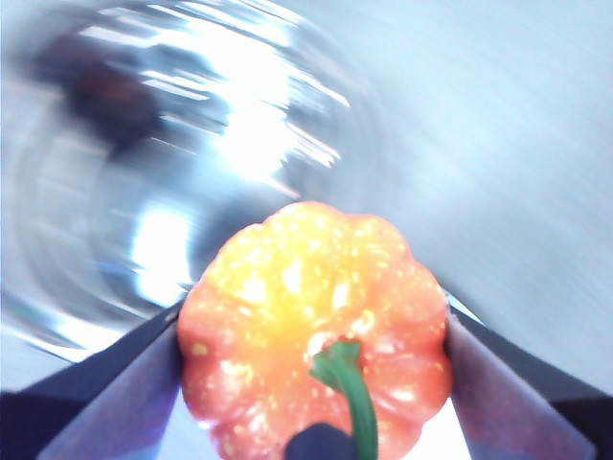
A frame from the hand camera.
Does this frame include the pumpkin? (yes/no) Yes
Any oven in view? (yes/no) No
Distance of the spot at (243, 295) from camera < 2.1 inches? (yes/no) No
